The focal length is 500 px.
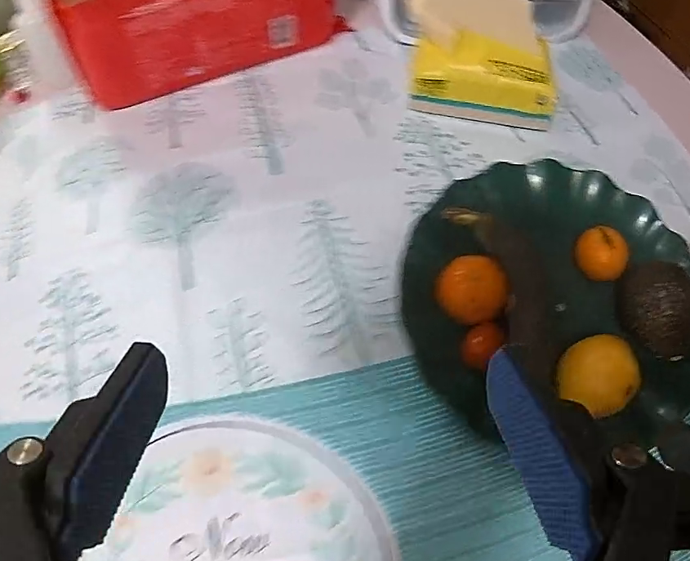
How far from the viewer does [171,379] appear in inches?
12.55

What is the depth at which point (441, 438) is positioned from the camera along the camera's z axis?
0.30 meters

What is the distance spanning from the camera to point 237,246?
37.2 centimetres

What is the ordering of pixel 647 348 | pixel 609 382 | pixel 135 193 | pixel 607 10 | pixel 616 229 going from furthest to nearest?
pixel 607 10, pixel 135 193, pixel 616 229, pixel 647 348, pixel 609 382

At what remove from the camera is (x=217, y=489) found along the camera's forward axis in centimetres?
28.2

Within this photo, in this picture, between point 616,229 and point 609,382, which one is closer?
point 609,382

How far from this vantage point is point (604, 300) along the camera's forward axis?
0.33 m

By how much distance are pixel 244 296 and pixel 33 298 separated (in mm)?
179

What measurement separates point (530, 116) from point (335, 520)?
364 millimetres

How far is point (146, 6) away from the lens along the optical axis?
1.197 ft

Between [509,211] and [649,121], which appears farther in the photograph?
[649,121]

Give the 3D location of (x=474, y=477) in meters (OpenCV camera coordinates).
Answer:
(0.079, 0.121, 0.283)

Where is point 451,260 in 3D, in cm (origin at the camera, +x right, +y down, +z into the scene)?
(7.4, -1.3, 34.5)

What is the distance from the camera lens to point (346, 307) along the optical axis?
0.34 m

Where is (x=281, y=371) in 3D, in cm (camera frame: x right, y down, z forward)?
(-4.1, 6.0, 32.2)

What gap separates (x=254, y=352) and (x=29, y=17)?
0.44m

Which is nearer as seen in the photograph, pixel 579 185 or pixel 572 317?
pixel 572 317

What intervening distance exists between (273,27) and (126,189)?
215 mm

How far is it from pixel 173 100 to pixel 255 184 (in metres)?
0.16

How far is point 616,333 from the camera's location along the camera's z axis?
317 millimetres

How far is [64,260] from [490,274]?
0.33m

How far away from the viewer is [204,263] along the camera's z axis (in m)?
0.36

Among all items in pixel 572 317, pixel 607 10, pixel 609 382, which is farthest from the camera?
pixel 607 10
